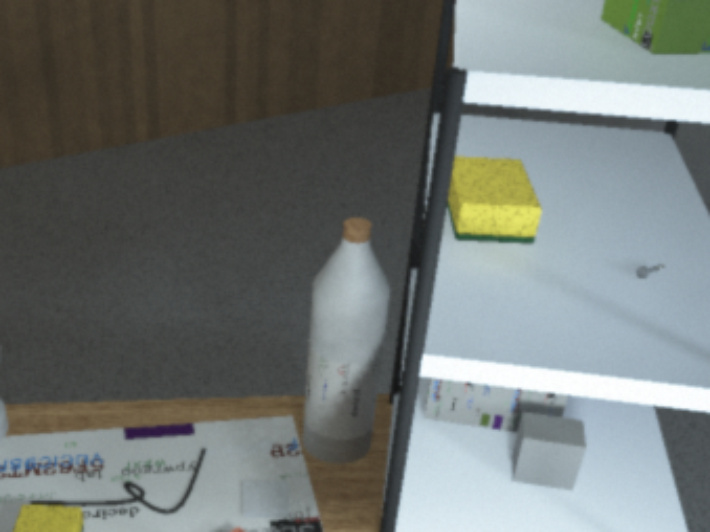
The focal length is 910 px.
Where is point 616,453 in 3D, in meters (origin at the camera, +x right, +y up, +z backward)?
(0.242, -0.177, -0.861)

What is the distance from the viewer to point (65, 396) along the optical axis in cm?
214.2

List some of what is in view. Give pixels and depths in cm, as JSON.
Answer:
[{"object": "sponge", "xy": [493, 202], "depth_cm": 77.6}, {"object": "bottle", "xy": [346, 348], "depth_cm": 103.8}]

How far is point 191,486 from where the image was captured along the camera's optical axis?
1054 millimetres

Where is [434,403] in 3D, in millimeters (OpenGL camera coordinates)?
(75, -133, -870)

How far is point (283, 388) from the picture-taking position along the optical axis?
7.373ft

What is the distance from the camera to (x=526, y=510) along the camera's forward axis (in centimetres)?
78.3

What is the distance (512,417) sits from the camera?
866 mm

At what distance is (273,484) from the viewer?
3.511 ft

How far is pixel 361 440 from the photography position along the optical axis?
111.9 centimetres

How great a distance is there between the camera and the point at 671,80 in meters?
0.544
